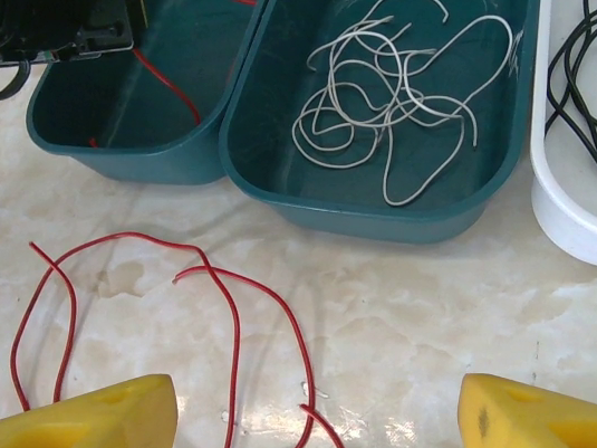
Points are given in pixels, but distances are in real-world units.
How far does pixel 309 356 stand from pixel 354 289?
0.156 ft

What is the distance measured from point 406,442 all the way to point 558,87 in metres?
0.24

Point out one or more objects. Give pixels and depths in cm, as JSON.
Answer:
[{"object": "white bin", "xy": [594, 242], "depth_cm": 20.1}]

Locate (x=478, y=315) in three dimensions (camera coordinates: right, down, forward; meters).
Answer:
(0.100, 0.051, 0.239)

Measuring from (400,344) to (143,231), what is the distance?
0.20m

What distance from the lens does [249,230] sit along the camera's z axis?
0.30 m

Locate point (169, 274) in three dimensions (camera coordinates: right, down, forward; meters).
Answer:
(-0.090, 0.035, 0.307)

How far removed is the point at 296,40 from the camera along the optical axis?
1.057 feet

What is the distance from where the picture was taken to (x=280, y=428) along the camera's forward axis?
24.4cm

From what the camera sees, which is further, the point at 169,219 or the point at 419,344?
the point at 169,219

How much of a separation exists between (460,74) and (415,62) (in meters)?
0.04

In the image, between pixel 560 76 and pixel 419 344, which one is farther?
pixel 560 76

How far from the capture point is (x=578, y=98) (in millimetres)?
265

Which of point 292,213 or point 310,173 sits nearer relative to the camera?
point 292,213

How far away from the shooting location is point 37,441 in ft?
0.23

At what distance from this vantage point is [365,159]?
29.3 cm

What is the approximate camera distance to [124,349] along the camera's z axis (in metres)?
0.29

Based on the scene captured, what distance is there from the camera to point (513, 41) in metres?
0.28
